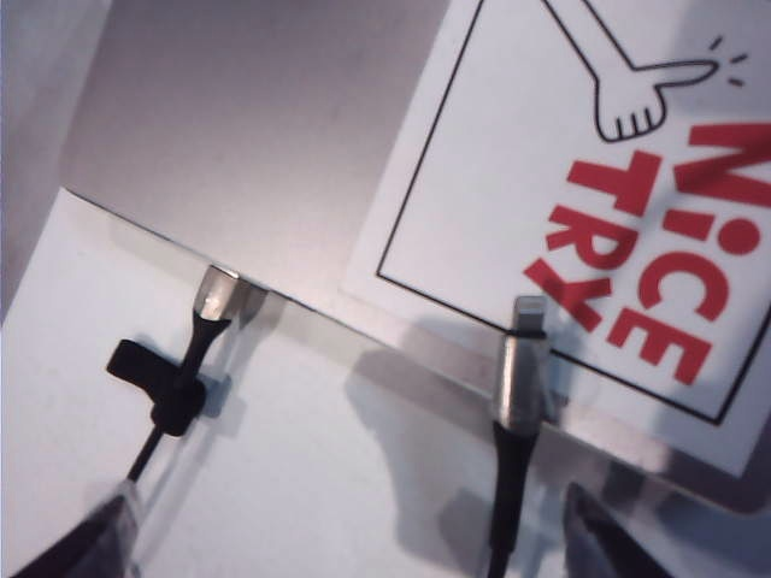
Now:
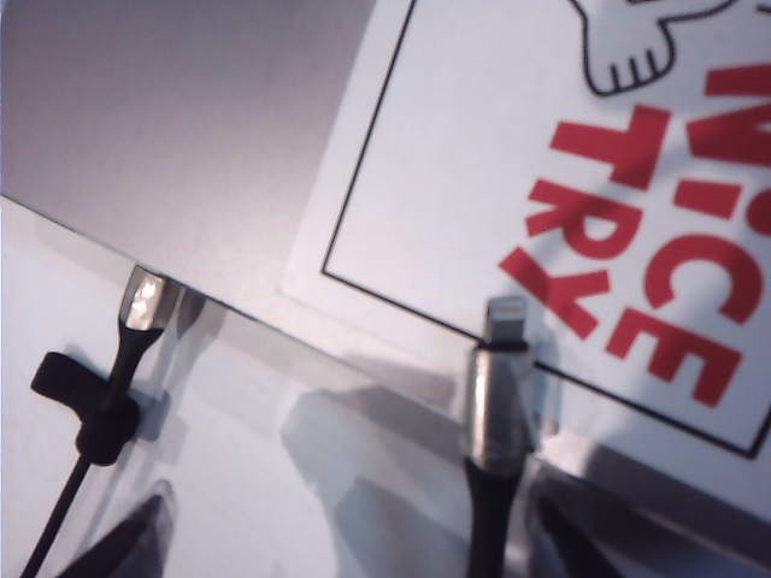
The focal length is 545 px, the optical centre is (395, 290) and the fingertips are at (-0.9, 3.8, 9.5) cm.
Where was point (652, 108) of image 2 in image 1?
[648, 154]
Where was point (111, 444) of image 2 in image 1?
[180, 419]
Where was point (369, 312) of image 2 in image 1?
[416, 307]
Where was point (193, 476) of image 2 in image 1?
[250, 446]
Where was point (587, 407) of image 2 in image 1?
[591, 385]
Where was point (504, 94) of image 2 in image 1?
[530, 137]
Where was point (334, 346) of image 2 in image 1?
[385, 334]
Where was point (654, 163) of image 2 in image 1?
[648, 196]
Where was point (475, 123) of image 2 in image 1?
[506, 159]
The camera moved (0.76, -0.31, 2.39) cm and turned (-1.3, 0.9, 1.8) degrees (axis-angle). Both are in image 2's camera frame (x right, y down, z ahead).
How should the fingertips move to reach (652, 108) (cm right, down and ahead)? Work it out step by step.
In image 1: (648, 154)
Lens distortion: small
Without the rotation = (648, 154) rotated by (1.3, -0.9, -1.8) degrees = (635, 134)
Parallax in y = 134 - 108 = 26 px
Pixels from centre = 134 - 290 = -156 px
Depth = (focal length * move down - pixels from centre * move ahead) / parallax = (545 * (-0.31) - (-156) * 2.39) / 26 = (-168.95 - (-372.84)) / 26 = 203.89 / 26 = 7.8 cm
Right of the camera = (x - centre x) * depth / focal length = (652 - 395) * 7.8 / 545 = 3.7 cm
Down from the camera = (y - centre y) * depth / focal length = (108 - 290) * 7.8 / 545 = -2.6 cm
Offset = (right, down, depth) - fingertips = (3.7, -2.6, 7.8) - (-0.9, 3.8, 9.5) = (4.6, -6.4, -1.7) cm
Between the fingers? no
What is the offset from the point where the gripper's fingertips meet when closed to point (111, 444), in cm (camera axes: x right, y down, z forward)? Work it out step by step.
In image 1: (180, 419)
Lens distortion: small
Without the rotation = (180, 419) rotated by (1.3, -0.9, -1.8) degrees = (175, 414)
Parallax in x = 175 - 111 = 64 px
Pixels from centre = 175 - 395 = -220 px
Depth = (focal length * move right - pixels from centre * move ahead) / parallax = (545 * 0.76 - (-220) * 2.39) / 64 = (414.2 - (-525.8)) / 64 = 940 / 64 = 14.7 cm
Right of the camera = (x - centre x) * depth / focal length = (111 - 395) * 14.7 / 545 = -7.7 cm
Down from the camera = (y - centre y) * depth / focal length = (444 - 290) * 14.7 / 545 = 4.2 cm
Offset = (right, down, depth) - fingertips = (-7.7, 4.2, 14.7) - (-0.9, 3.8, 9.5) = (-6.8, 0.4, 5.2) cm
Between the fingers? no
